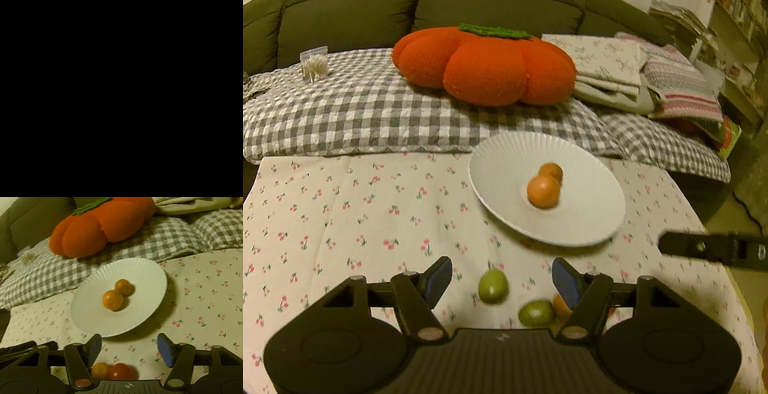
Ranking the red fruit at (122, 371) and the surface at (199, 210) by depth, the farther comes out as the surface at (199, 210).
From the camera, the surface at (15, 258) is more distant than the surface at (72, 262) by 53.8cm.
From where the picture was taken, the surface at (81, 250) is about 39.3cm away.
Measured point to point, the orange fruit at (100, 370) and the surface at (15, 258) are 117.2cm apart.
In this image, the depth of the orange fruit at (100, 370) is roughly 22.7cm.
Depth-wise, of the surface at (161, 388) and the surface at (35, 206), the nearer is the surface at (161, 388).
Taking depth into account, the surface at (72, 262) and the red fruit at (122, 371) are 35.7cm apart.
